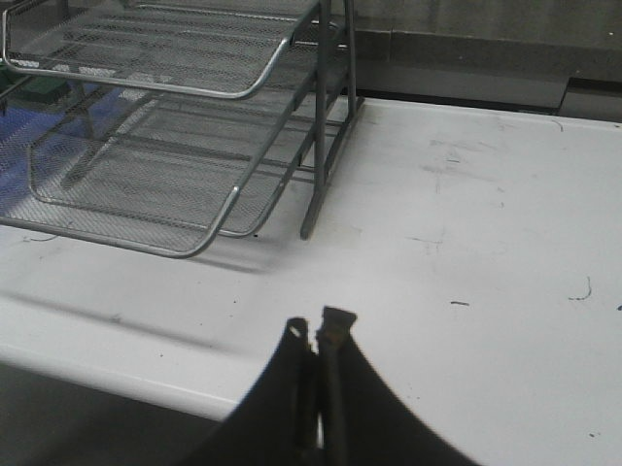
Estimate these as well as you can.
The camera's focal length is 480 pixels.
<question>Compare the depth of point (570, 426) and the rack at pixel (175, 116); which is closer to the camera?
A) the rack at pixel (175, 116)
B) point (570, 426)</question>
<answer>B</answer>
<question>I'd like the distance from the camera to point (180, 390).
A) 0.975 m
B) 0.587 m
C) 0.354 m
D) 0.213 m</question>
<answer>C</answer>
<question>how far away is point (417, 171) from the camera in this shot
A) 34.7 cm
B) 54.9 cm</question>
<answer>B</answer>
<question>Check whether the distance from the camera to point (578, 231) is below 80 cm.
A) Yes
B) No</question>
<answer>A</answer>
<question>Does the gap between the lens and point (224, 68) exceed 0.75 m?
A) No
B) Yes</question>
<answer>A</answer>
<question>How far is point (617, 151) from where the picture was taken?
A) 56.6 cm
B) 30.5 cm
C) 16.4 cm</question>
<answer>A</answer>
